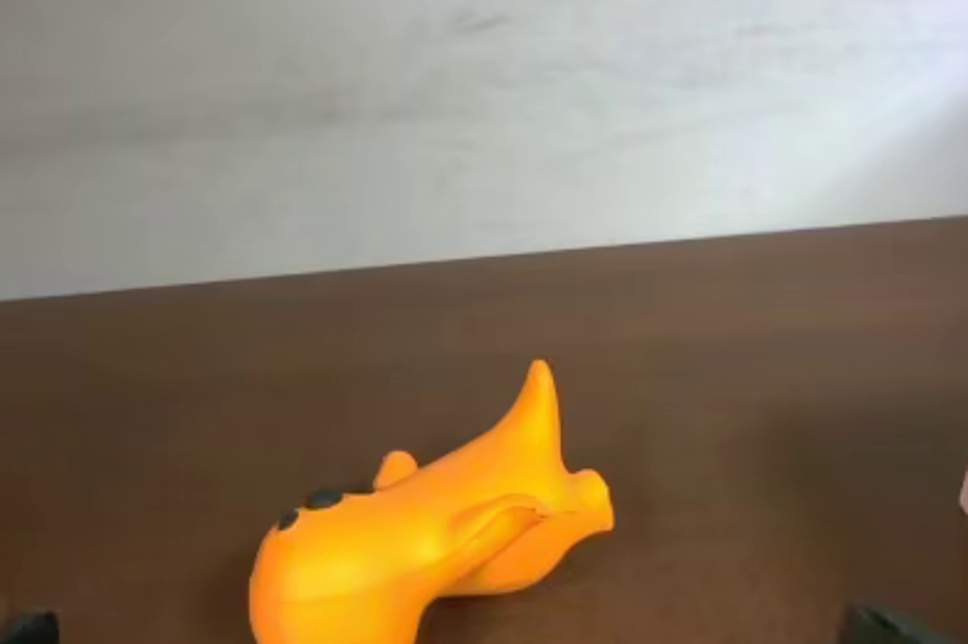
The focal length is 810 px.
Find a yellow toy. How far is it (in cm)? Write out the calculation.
Position in the image: (465, 524)
Edge pixels: (260, 642), (562, 460)
Apparent size = √((562 − 260)² + (642 − 460)²) = 353 px
Actual size ≈ 12.7 cm
Depth = focal length × actual size ÷ apparent size = 810 × 12.7 ÷ 353 = 29.1 cm
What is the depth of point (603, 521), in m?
0.318
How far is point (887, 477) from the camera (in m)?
0.357
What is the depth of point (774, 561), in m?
0.323
